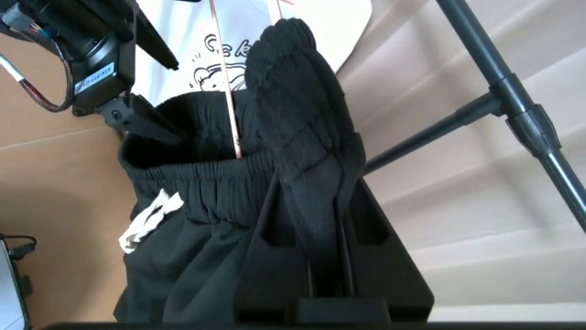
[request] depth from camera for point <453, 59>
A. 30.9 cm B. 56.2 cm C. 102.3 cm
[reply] B
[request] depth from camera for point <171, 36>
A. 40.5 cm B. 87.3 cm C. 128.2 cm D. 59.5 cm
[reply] D
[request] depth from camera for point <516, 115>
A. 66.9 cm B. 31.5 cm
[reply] B
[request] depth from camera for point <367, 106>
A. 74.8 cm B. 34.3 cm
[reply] A
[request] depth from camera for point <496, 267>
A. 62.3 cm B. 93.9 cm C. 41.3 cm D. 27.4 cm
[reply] A
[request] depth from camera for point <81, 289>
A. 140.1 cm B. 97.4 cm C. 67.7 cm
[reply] B
